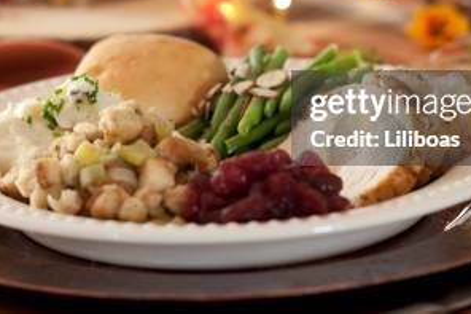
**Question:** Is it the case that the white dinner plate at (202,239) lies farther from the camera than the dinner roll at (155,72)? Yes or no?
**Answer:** no

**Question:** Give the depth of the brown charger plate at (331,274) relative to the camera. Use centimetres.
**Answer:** 109.8 cm

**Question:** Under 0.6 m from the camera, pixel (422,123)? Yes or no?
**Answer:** no

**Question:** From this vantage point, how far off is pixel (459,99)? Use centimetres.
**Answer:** 119.2 cm

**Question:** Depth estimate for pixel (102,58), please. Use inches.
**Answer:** 50.1 in

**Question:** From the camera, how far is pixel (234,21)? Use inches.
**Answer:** 63.0 in

